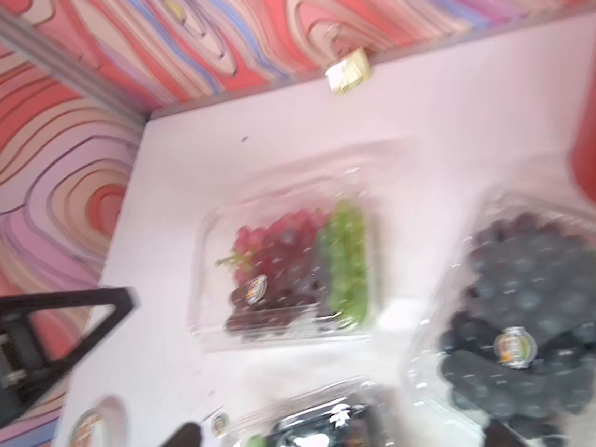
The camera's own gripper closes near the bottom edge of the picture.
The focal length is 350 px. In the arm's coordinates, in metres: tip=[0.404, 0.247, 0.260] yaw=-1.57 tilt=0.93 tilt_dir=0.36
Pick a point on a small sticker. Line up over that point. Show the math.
Small sticker: pixel (514, 345)
Going straight down, the gripper lands at: (464, 410)
Offset right in the picture: about 0.047 m
Offset up in the picture: about 0.042 m
Picture right, in the arm's axes = (cos(yaw), sin(yaw)) = (cos(-1.57), sin(-1.57)) = (0.001, -1.000)
Picture up, in the arm's axes = (-sin(yaw), cos(yaw)) = (1.000, 0.001)
Move = offset right * picture right + offset up * picture up = 0.047 * (0.001, -1.000) + 0.042 * (1.000, 0.001) = (0.042, -0.047) m
New position = tip + move = (0.404, 0.247) + (0.042, -0.047) = (0.446, 0.200) m
Length of the move = sqrt(0.042^2 + (-0.047)^2) = 0.063 m
Lined up before the move (within 0.02 m)? 0.063 >= 0.02, so no
